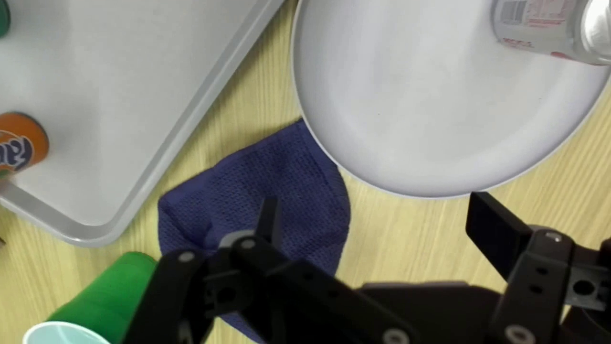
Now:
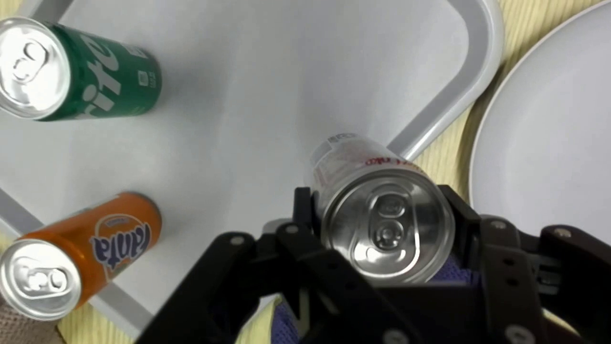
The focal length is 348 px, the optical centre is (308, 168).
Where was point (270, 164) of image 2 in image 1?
[124, 77]
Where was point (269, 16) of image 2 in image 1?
out of view
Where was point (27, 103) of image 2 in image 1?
out of view
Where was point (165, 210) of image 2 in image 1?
[46, 126]
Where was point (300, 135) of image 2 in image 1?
[143, 47]
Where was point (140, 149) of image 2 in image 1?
[8, 72]
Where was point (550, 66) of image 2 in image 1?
out of view
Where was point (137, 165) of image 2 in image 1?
[10, 87]
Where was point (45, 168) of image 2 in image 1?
out of view
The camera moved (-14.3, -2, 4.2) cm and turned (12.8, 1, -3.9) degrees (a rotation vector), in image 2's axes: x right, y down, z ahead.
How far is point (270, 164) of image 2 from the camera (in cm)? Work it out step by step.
Match in image 1: (124, 77)
Lens distortion: small
Corrected for the turn = (124, 77) rotated by (-12.8, -1, 3.9) degrees = (127, 144)
Parallax in x = 127 − 270 = -143 px
Pixels from centre = 127 − 308 = -181 px
Depth = (focal length × move right − pixels from centre × move ahead) / parallax = (348 × (-14.3) − (-181) × 4.2) / (-143) = (-4976.4 − (-760.2)) / (-143) = -4216.2 / (-143) = 29.5 cm
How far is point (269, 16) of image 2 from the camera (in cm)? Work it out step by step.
Match in image 1: out of view, so can't triangulate
Depth by eye ≈ 27.3 cm
